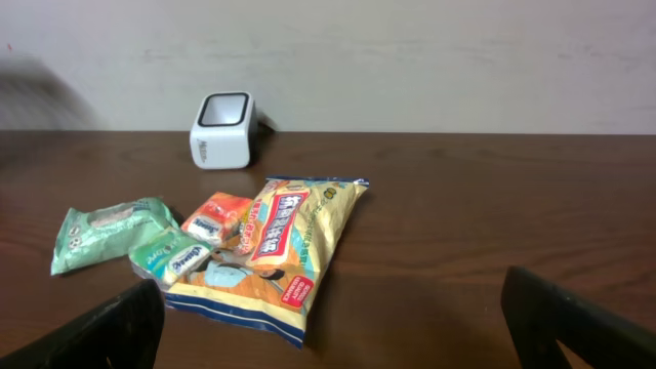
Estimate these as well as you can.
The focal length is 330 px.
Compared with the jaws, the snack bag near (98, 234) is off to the left.
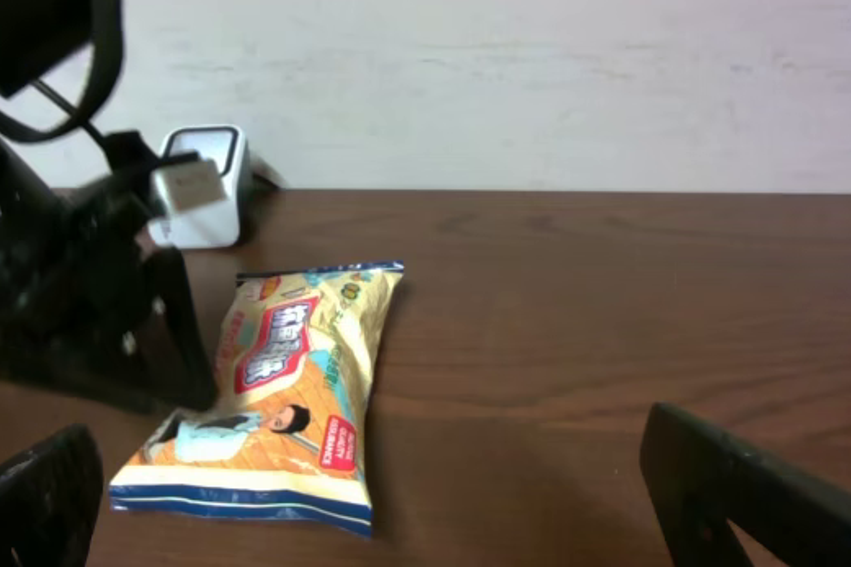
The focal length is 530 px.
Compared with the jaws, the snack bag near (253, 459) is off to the left.
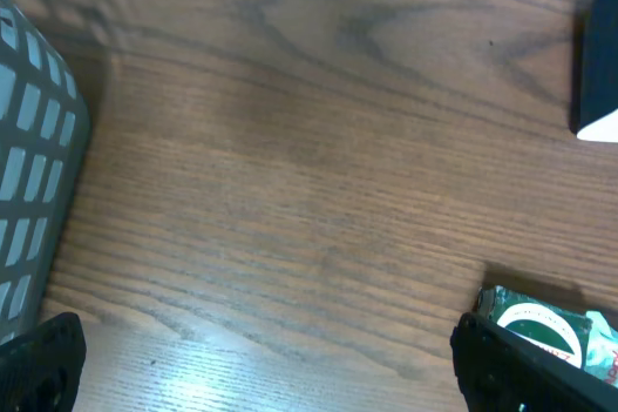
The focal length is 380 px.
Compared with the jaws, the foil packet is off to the right.
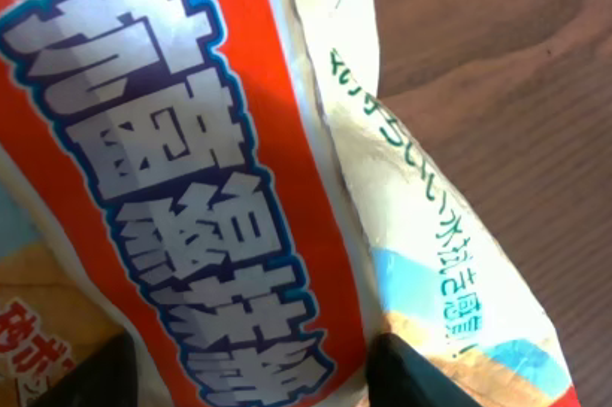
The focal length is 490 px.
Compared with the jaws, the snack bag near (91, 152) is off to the left.
